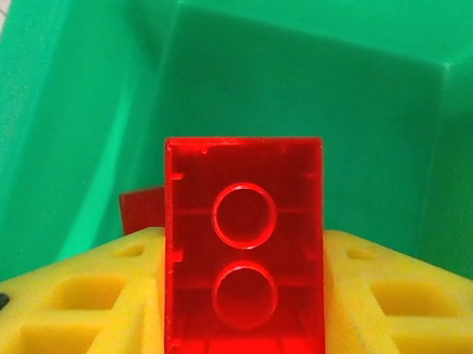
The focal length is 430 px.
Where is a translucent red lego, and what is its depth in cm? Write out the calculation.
Location: (244, 198)
Opposite edges: (166, 260), (322, 260)
Size in pixels = 322 − 166 = 156 px
Actual size ≈ 3.0 cm
Distance from the camera = focal length × actual size / size in pixels = 430 × 3.0 / 156 = 8.3 cm
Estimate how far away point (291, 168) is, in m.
0.088
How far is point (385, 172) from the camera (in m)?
0.146
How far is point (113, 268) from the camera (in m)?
0.073
